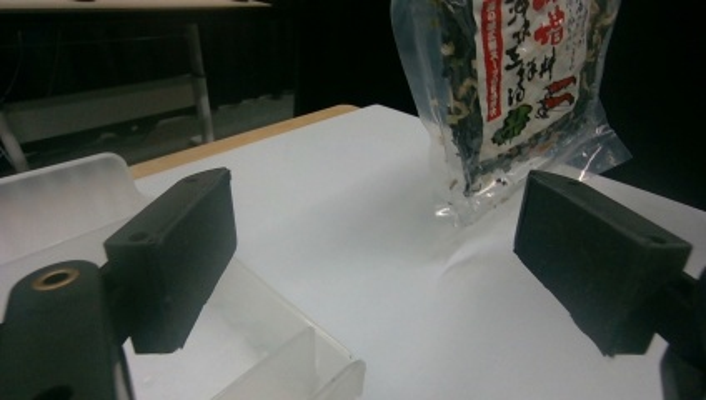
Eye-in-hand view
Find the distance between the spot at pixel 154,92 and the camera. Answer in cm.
The camera is separated from the spot at pixel 154,92 by 160.2 cm.
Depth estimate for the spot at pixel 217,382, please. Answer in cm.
Along the camera's viewing axis, the spot at pixel 217,382 is 21.5 cm out.
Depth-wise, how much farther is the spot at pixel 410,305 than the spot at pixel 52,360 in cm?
Subtracting the depth of the spot at pixel 52,360 from that of the spot at pixel 410,305 gives 23.1 cm.
